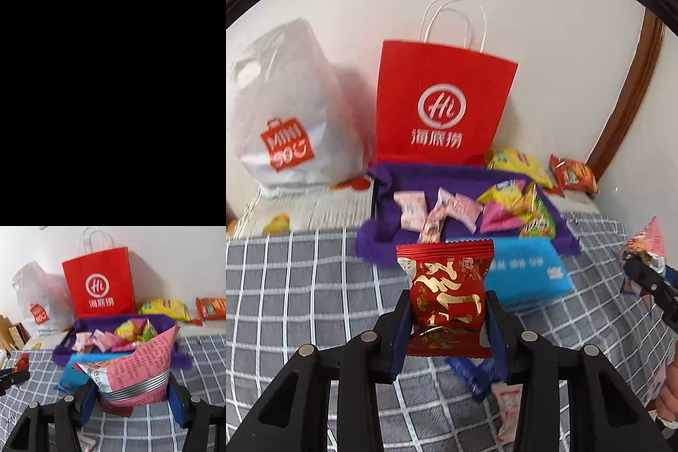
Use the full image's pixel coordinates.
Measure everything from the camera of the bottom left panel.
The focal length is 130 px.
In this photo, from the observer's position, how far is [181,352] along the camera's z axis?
297 mm

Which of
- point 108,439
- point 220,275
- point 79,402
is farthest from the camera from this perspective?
point 220,275

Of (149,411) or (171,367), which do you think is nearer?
(149,411)

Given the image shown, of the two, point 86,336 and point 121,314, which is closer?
point 86,336

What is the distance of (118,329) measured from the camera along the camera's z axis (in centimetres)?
33.9

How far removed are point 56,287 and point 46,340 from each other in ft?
0.727

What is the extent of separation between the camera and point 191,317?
0.423 meters

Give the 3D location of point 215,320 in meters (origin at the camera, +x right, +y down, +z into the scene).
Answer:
(0.395, -0.076, 0.382)

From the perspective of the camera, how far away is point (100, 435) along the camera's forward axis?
7.28 inches

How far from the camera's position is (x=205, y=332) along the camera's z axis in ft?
1.107

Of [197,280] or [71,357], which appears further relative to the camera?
[197,280]

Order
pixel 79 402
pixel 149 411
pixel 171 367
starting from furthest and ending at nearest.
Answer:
1. pixel 171 367
2. pixel 149 411
3. pixel 79 402

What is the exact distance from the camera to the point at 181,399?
6.5cm

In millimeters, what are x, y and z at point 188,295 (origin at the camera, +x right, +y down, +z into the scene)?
(313, -189, 452)

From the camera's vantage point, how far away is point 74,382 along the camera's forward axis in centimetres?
23.3

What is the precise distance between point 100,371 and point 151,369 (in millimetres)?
37

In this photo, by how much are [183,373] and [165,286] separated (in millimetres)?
361

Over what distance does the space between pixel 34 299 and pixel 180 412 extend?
53.4 centimetres

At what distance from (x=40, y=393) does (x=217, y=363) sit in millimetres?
466

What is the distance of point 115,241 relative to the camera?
1.242 feet

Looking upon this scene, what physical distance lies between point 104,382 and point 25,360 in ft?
0.561

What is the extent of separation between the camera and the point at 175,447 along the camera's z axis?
5.25 inches

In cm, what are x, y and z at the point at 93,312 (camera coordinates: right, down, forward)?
(-7.6, -9.9, 47.8)
